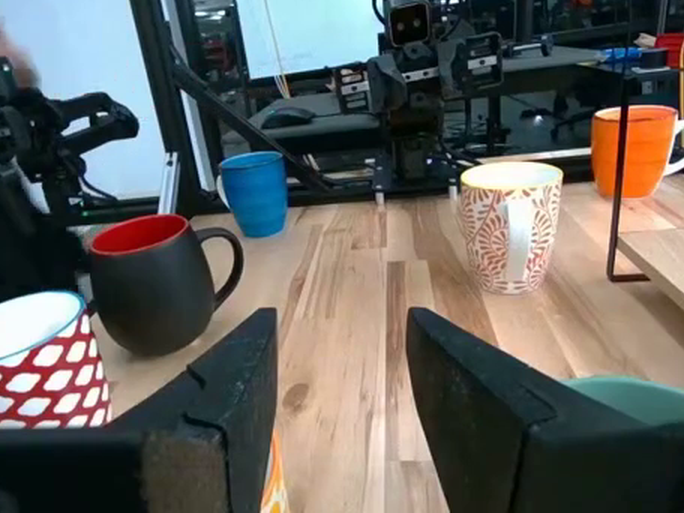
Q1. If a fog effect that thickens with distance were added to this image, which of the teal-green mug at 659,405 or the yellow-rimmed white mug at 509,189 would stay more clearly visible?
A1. the teal-green mug

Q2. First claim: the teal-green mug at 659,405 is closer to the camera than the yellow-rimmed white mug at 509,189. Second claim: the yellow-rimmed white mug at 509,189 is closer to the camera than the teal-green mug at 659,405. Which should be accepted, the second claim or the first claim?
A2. the first claim

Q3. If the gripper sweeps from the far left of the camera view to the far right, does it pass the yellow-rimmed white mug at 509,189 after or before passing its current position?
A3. after

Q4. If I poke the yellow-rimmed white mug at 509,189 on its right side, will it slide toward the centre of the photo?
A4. yes

